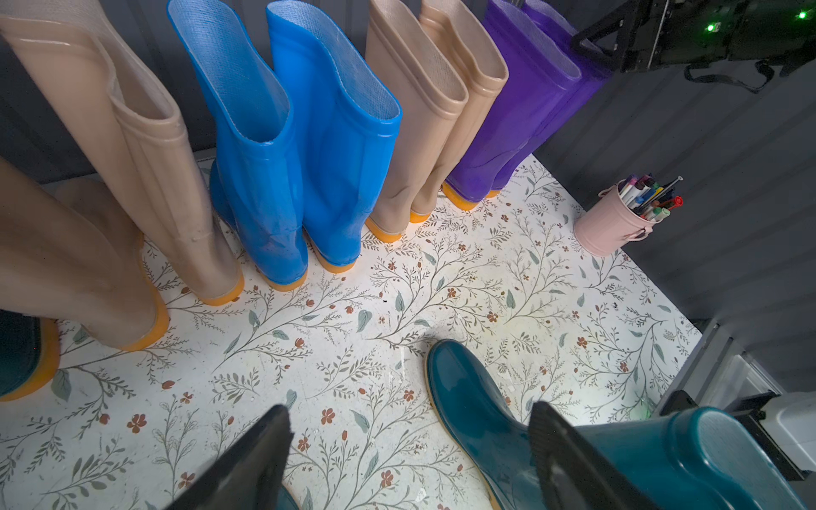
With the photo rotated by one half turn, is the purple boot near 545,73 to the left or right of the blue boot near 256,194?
Left

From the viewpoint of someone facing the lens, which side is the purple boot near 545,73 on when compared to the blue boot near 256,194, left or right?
Left

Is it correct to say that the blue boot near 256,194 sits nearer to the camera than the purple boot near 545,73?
Yes

